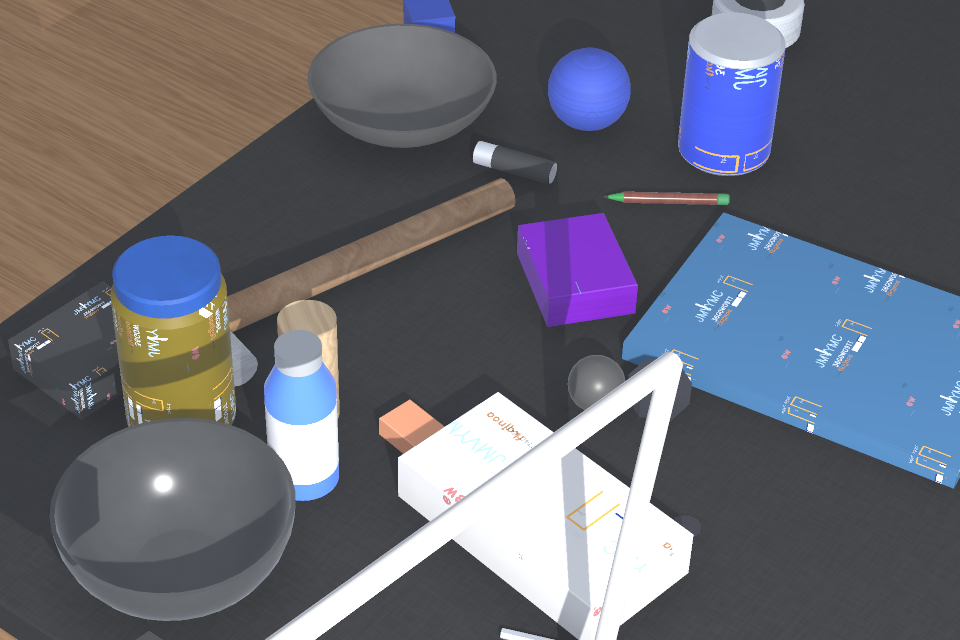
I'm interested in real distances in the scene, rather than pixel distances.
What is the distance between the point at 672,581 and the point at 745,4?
2.048ft

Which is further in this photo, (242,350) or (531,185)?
(531,185)

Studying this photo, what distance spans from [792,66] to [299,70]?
4.347 feet

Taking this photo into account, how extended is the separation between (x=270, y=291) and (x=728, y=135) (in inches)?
15.10

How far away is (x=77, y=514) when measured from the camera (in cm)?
130.0

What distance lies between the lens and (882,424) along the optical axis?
140.1 cm

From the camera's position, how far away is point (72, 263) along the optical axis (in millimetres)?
2625

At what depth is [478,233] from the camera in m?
1.569

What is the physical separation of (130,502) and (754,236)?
0.516 metres

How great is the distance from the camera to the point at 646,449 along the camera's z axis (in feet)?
3.538

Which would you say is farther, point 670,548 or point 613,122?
point 613,122

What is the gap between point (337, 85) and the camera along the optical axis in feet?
5.515

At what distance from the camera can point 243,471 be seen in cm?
133.1

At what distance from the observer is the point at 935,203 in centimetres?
160.9

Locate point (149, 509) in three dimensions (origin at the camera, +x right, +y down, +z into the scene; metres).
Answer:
(-0.214, 0.123, 1.335)

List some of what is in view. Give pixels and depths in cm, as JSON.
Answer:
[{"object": "ball", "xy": [589, 89], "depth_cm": 162.2}, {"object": "hammer", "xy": [358, 262], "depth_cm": 151.1}]

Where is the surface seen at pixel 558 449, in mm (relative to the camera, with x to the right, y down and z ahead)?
(37, 61, 970)

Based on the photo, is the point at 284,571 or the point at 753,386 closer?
the point at 284,571
